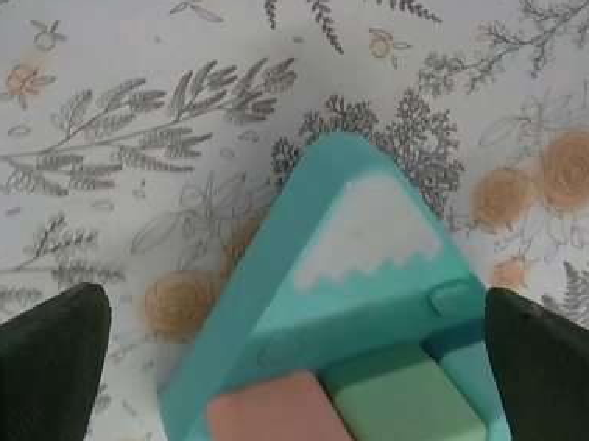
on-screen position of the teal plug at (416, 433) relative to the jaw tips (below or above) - Below.
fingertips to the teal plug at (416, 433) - 0.08 m.
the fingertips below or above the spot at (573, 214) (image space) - Below.
